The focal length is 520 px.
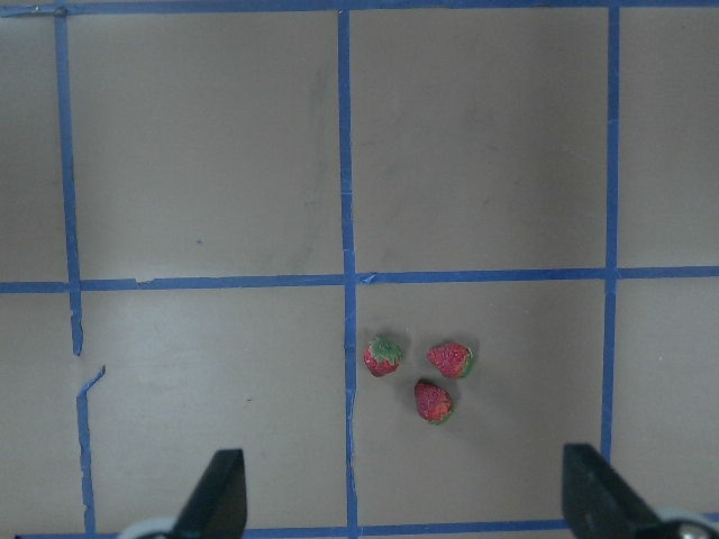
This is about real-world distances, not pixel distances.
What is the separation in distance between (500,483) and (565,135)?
1.062ft

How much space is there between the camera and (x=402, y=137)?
17.97 inches

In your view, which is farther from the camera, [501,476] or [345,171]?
[501,476]

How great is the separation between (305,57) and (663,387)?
44.0cm

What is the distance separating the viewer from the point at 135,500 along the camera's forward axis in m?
0.482

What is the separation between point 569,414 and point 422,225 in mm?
223

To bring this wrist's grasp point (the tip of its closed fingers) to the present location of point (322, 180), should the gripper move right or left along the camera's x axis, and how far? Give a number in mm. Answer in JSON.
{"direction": "left", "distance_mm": 46}

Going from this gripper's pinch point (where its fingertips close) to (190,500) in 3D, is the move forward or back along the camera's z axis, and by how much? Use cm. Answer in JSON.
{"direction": "back", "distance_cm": 4.1}

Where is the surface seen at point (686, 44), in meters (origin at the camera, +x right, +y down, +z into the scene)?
(0.284, -0.198, 0.452)

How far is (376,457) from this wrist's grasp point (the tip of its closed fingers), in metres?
0.344

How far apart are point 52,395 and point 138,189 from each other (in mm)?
204

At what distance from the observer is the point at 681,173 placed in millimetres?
463

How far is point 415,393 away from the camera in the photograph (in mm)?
473

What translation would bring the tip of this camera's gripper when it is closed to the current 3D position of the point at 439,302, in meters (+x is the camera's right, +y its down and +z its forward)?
(0.059, -0.029, 0.311)

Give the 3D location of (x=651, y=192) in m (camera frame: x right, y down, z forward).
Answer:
(0.258, -0.070, 0.464)

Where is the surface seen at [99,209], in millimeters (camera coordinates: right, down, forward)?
(-229, -54, 457)

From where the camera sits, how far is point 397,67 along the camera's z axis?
0.451 m

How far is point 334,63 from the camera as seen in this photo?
449 millimetres

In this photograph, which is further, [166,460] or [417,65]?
[166,460]

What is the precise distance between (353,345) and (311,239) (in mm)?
103

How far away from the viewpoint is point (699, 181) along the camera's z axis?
464 mm

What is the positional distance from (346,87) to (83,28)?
229mm

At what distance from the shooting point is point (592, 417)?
484mm

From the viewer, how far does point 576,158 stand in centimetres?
46.1

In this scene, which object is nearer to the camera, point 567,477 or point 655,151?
point 567,477
